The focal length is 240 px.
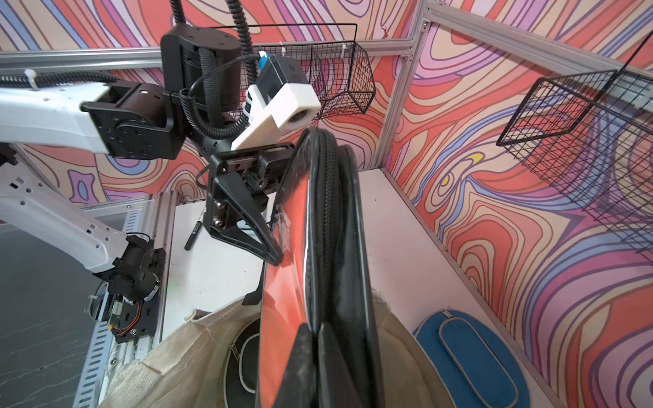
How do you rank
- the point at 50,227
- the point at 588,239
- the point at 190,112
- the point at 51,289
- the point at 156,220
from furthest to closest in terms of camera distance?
1. the point at 156,220
2. the point at 51,289
3. the point at 588,239
4. the point at 50,227
5. the point at 190,112

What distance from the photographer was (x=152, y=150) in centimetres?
25.1

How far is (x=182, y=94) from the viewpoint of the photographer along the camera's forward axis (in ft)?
0.714

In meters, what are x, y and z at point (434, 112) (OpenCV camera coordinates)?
(0.302, -0.241, 0.688)

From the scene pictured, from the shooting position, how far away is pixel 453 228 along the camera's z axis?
0.692 meters

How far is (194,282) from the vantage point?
0.554m

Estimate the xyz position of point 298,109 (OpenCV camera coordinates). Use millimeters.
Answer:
(-21, -65, 174)

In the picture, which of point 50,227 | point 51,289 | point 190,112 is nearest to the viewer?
point 190,112

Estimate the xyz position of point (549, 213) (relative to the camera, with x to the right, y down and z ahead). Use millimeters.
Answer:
(423, 17, 481)

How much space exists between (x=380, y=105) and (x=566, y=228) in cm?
53.9

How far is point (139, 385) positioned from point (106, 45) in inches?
22.91

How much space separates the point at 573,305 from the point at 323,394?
0.630 meters

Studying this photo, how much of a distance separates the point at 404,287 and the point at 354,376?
56.8cm

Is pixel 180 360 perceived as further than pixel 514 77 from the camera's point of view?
No

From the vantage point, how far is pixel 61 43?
42.9 centimetres

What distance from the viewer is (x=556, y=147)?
0.453m

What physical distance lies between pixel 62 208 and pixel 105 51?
12.62 inches

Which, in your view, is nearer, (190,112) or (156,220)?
(190,112)

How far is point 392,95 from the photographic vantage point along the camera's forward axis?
0.777 meters

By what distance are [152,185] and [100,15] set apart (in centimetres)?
39.9

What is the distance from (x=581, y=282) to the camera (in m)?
0.458

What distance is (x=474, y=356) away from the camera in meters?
0.493

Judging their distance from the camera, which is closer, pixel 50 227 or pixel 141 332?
pixel 50 227
